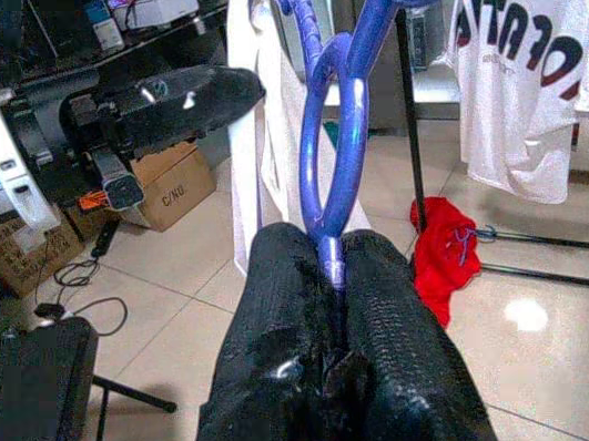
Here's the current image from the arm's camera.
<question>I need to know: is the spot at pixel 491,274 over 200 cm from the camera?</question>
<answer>No</answer>
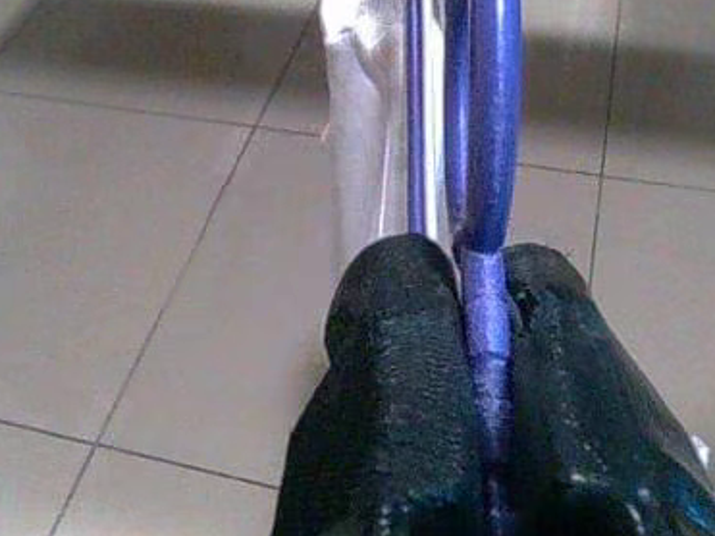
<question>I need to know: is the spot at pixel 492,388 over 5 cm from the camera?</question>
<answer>Yes</answer>
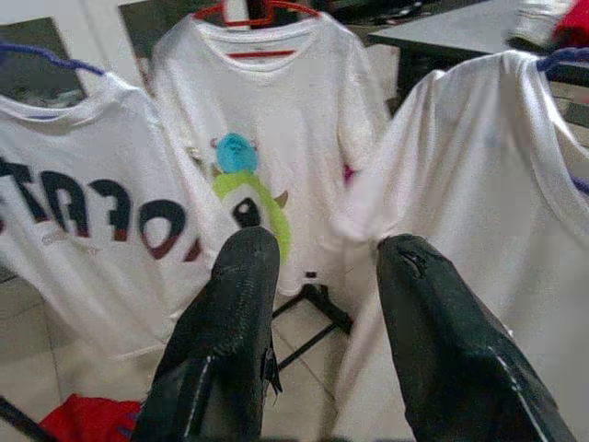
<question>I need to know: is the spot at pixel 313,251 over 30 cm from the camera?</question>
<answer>Yes</answer>
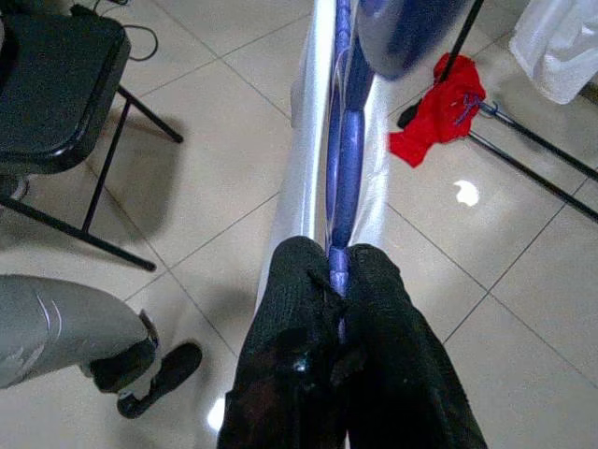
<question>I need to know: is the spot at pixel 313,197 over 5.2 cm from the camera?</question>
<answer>Yes</answer>
